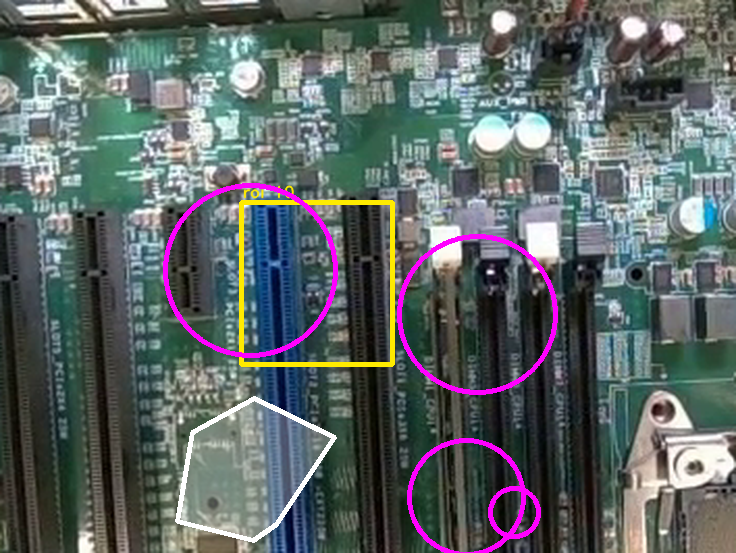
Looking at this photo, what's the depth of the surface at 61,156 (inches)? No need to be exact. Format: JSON {"value_in": 8}
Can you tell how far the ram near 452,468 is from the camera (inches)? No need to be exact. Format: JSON {"value_in": 7}
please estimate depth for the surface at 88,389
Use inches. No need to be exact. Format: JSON {"value_in": 7}
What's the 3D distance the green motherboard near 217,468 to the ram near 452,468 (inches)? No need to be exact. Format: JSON {"value_in": 2}
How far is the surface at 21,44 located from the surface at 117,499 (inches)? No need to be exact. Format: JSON {"value_in": 4}
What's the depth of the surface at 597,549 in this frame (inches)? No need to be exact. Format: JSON {"value_in": 7}
